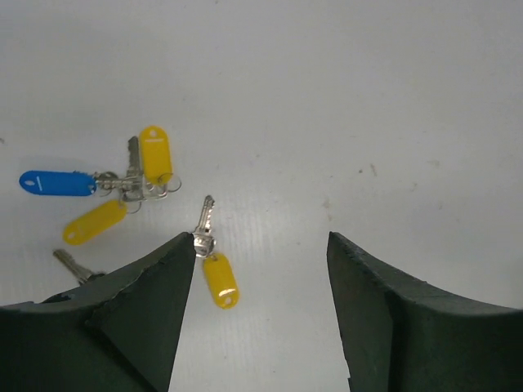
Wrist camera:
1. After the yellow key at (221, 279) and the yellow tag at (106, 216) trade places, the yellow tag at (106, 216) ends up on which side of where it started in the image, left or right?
right
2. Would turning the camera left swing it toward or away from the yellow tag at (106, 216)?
toward
